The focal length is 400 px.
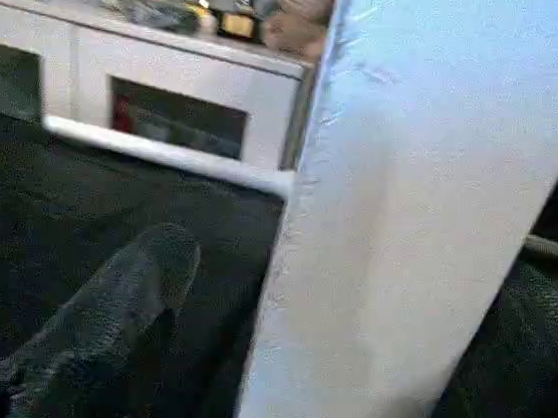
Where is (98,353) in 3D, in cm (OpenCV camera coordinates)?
(-2.9, 2.4, 6.3)

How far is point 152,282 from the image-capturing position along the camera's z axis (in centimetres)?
8.1

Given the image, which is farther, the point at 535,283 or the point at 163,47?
the point at 163,47

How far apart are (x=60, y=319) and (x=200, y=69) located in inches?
22.82

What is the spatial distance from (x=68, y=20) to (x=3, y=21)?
0.126 meters

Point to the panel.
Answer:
(430, 203)

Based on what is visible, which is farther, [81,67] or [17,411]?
[81,67]

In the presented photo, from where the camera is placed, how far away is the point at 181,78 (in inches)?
23.86

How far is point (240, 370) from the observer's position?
25.1 cm

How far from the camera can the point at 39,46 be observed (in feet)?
2.145

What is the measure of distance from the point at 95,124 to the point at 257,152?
11.48 inches

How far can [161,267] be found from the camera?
85mm

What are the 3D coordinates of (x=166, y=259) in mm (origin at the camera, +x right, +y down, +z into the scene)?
(-25, 11, 88)

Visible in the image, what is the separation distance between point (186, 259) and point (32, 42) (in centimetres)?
73.9

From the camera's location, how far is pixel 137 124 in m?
0.696

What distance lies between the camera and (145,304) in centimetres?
7.6

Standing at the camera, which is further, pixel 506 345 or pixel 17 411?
pixel 506 345

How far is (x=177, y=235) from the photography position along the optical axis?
0.317 feet
